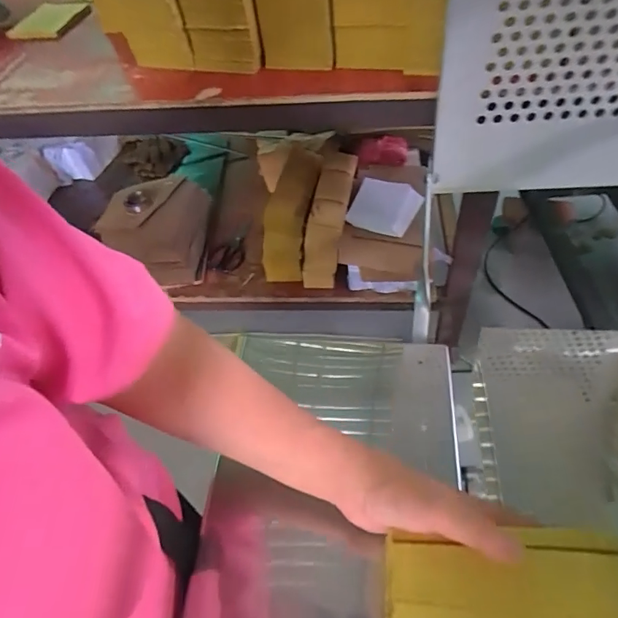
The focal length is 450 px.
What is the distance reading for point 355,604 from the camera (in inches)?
30.61

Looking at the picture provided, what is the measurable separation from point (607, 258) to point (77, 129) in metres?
1.618

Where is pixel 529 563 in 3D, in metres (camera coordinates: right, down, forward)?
(0.152, 0.172, 0.324)

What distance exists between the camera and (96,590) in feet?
0.814

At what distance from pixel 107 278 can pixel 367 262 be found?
724 millimetres

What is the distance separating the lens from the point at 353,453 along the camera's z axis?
1.157ft

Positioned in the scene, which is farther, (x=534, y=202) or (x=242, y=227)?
(x=534, y=202)

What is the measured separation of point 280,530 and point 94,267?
1.758 feet

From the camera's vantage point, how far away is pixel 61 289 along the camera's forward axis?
0.838 ft

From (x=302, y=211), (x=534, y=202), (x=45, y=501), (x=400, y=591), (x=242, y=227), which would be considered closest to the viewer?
(x=45, y=501)

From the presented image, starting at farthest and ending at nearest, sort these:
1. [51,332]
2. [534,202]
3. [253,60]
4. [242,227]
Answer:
[534,202] → [242,227] → [253,60] → [51,332]

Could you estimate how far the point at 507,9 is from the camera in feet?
1.399

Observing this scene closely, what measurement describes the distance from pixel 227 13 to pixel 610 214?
61.89 inches

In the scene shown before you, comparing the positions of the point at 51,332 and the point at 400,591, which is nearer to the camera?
the point at 51,332

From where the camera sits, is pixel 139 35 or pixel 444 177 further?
pixel 139 35

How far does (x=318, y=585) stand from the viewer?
2.564 ft

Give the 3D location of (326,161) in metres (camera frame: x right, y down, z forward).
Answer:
(0.042, -0.358, 1.051)

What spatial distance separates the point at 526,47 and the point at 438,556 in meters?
0.496

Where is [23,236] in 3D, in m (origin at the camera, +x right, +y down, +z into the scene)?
(-0.146, -0.038, 0.233)

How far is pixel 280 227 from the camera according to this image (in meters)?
1.000

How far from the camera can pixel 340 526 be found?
52.1 cm

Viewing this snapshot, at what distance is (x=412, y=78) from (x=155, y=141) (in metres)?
0.939

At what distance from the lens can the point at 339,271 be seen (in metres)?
1.087
